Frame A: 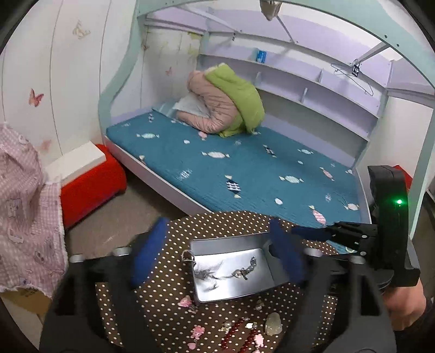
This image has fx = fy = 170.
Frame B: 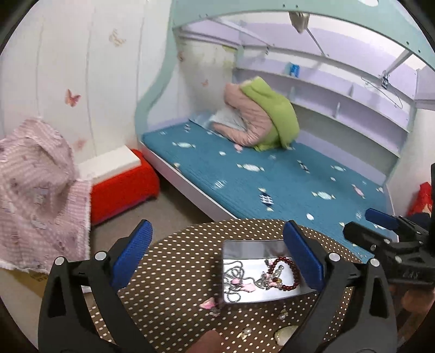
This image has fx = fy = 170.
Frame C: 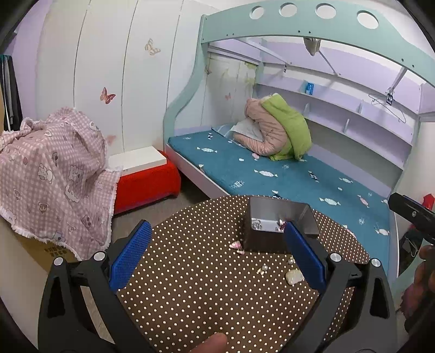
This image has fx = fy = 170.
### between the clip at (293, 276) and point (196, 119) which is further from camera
Point (196, 119)

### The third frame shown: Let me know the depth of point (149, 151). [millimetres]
About 1292 millimeters

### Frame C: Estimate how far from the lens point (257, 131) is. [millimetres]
About 1414 millimeters

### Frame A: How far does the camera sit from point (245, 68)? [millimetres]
About 1368 millimeters

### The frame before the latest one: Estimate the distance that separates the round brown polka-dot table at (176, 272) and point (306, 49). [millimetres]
About 1782 millimeters

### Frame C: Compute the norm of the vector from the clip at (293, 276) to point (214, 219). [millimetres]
About 209 millimeters

